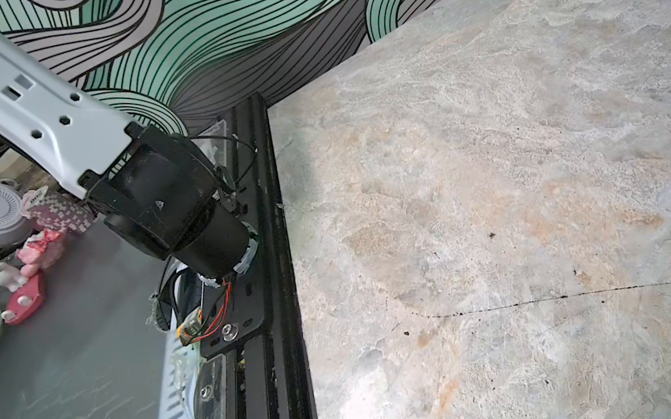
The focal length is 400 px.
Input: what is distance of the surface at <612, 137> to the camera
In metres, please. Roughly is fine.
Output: 0.30 meters
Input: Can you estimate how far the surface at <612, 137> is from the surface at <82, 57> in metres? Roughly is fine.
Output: 0.66 meters
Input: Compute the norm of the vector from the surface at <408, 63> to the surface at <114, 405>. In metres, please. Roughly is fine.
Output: 0.48 meters
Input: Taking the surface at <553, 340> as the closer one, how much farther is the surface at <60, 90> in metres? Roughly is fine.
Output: 0.09 meters
